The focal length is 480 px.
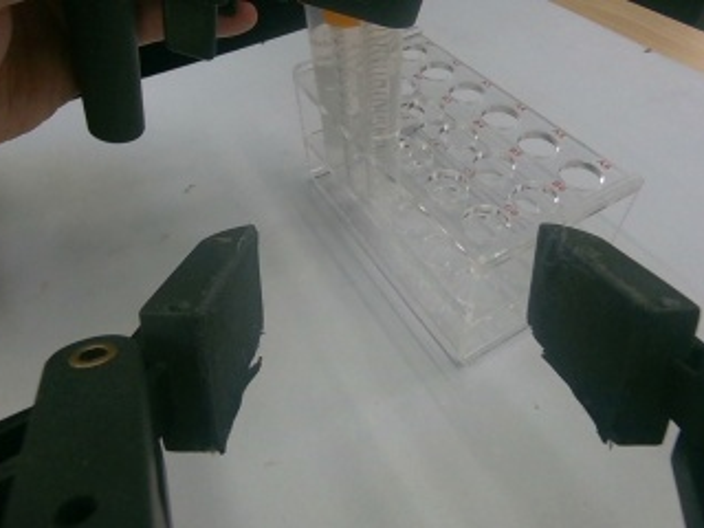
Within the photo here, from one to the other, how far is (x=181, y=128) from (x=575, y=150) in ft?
0.858

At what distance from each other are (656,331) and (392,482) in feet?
0.452

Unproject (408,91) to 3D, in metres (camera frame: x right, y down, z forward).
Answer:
(0.027, -0.084, 0.232)

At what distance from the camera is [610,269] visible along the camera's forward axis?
3.20 inches

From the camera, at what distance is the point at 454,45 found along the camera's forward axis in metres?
0.390

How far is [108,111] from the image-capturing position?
213 millimetres

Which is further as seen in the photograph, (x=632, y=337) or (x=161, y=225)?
(x=161, y=225)

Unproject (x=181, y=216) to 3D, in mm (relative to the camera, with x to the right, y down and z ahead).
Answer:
(-100, -28, 284)

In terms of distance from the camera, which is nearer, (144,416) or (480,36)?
(144,416)

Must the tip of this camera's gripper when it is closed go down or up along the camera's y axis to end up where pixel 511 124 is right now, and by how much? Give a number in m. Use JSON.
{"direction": "up", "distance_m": 0.070}

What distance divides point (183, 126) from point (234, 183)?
0.079 m

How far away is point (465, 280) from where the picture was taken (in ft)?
0.582

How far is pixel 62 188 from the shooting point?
30.6cm

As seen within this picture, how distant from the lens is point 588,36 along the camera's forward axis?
15.26 inches

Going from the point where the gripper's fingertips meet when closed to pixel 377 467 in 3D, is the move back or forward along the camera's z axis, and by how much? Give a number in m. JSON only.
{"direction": "forward", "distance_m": 0.075}

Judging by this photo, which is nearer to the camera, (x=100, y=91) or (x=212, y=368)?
(x=212, y=368)

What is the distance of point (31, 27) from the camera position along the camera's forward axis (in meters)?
0.189

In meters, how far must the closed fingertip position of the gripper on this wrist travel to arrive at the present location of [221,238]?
0.043

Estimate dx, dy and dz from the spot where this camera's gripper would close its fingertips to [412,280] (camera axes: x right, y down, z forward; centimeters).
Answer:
(1.9, 0.0, 12.4)

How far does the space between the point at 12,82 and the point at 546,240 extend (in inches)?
8.20

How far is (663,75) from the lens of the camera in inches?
13.64

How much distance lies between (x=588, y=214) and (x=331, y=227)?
0.139 metres

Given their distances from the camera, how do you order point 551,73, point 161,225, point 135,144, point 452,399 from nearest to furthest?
point 452,399 → point 161,225 → point 135,144 → point 551,73

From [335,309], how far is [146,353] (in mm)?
164

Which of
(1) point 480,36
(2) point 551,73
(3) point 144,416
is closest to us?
(3) point 144,416

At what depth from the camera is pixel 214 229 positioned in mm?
275

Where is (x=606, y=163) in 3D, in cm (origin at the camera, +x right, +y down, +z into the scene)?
(10.1, -4.0, 18.7)
